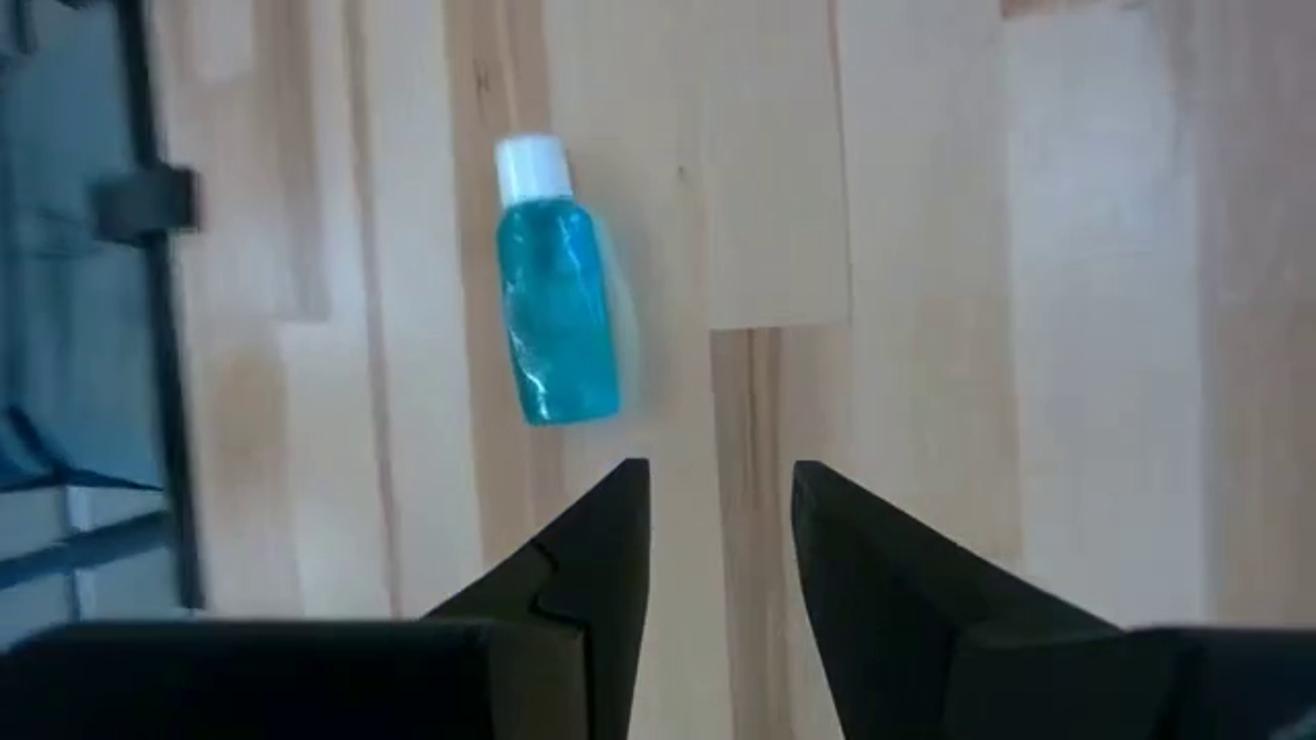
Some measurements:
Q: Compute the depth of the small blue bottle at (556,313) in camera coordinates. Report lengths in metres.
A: around 0.207 metres
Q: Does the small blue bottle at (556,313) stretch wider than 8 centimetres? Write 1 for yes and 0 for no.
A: 0
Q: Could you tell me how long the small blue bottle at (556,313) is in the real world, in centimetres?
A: around 9.0 centimetres
